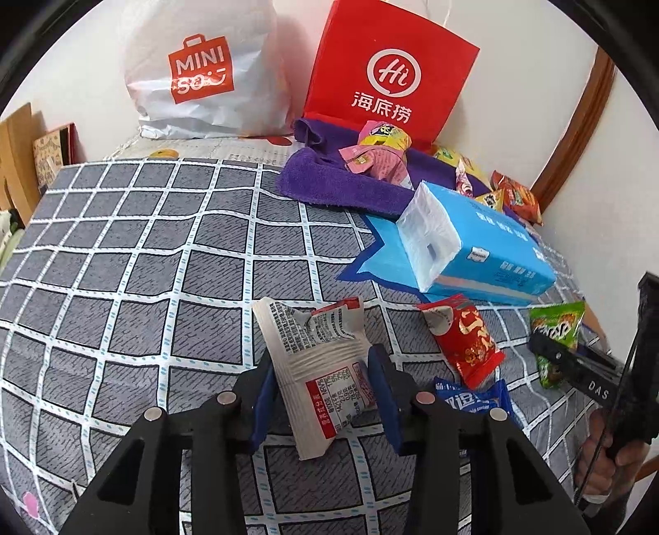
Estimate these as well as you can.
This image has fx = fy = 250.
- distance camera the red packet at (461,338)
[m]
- 0.139 metres
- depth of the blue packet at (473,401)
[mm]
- 109 millimetres
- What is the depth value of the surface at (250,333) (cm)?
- 12.6 centimetres
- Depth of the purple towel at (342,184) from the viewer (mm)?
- 200 millimetres
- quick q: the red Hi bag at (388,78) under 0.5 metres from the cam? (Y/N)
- Y
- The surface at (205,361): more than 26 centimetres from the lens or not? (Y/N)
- N
